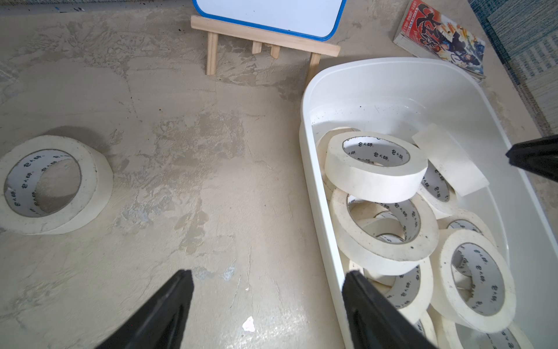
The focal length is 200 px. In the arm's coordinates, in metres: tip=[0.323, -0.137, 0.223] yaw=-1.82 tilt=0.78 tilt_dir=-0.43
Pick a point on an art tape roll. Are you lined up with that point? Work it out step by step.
Art tape roll: pixel (384, 181)
Where the gripper would land, going straight down: (246, 249)
Gap right in the image ≈ 0.139 m
Gap up in the image ≈ 0.069 m
Image right, in the arm's axes = (cos(yaw), sin(yaw)) = (cos(-1.82), sin(-1.82)) = (-0.247, -0.969)
Image up, in the arm's axes = (-sin(yaw), cos(yaw)) = (0.969, -0.247)
Move = gap right × image right + gap up × image up = 0.139 × (-0.247, -0.969) + 0.069 × (0.969, -0.247) = (0.033, -0.152) m
Goal = tip + move = (0.323, -0.137) + (0.033, -0.152) = (0.356, -0.289) m
Distance to move = √(0.033² + (-0.152)²) = 0.156 m
Lined up (within 0.02 m)? 0.156 ≥ 0.02, so no
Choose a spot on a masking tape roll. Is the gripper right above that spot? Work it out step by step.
Masking tape roll: pixel (444, 151)
Where the gripper would land, going straight down: (246, 249)
Gap right in the image ≈ 0.322 m
Gap up in the image ≈ 0.140 m
Image right, in the arm's axes = (cos(yaw), sin(yaw)) = (cos(-1.82), sin(-1.82)) = (-0.247, -0.969)
Image up, in the arm's axes = (-sin(yaw), cos(yaw)) = (0.969, -0.247)
Move = gap right × image right + gap up × image up = 0.322 × (-0.247, -0.969) + 0.140 × (0.969, -0.247) = (0.056, -0.347) m
Goal = tip + move = (0.323, -0.137) + (0.056, -0.347) = (0.379, -0.484) m
Distance to move = √(0.056² + (-0.347)²) = 0.351 m
Lined up (within 0.02 m)? 0.351 ≥ 0.02, so no
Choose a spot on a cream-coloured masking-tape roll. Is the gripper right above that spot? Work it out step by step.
Cream-coloured masking-tape roll: pixel (485, 313)
Where the gripper would land, going straight down: (246, 249)
Gap right in the image ≈ 0.287 m
Gap up in the image ≈ -0.069 m
Image right, in the arm's axes = (cos(yaw), sin(yaw)) = (cos(-1.82), sin(-1.82)) = (-0.247, -0.969)
Image up, in the arm's axes = (-sin(yaw), cos(yaw)) = (0.969, -0.247)
Move = gap right × image right + gap up × image up = 0.287 × (-0.247, -0.969) + (-0.069) × (0.969, -0.247) = (-0.138, -0.261) m
Goal = tip + move = (0.323, -0.137) + (-0.138, -0.261) = (0.185, -0.398) m
Distance to move = √((-0.138)² + (-0.261)²) = 0.295 m
Lined up (within 0.02 m)? 0.295 ≥ 0.02, so no
